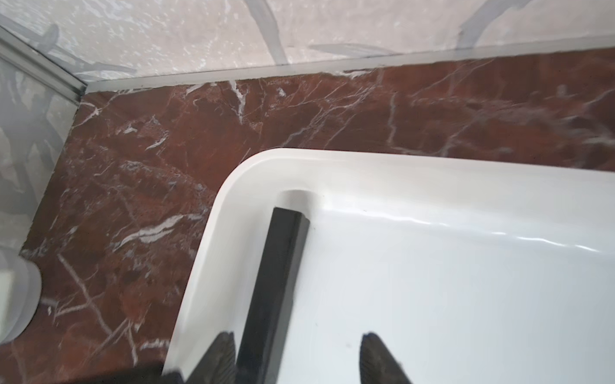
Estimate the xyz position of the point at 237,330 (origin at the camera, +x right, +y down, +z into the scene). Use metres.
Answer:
(-0.062, 0.113, 0.259)

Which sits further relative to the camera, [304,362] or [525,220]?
[304,362]

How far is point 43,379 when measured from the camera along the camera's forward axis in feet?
1.029

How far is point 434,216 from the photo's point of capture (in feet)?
0.770

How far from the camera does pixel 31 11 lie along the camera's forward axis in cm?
34.6

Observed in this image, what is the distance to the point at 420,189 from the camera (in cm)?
21.3

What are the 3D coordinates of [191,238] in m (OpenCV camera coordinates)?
(-0.125, 0.046, 0.312)

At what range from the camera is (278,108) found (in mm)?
328

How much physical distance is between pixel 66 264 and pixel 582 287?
0.504m

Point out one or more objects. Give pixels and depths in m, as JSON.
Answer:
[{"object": "storage box", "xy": [203, 254], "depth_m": 0.222}]

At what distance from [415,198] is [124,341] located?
313 millimetres

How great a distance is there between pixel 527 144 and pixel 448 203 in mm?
91

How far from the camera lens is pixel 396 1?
27.0cm

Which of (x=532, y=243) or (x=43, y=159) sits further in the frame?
(x=43, y=159)

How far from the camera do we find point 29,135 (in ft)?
1.452

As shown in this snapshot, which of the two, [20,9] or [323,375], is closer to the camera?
[323,375]

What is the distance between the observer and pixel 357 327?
238 millimetres

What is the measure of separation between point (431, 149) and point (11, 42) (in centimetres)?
56.8
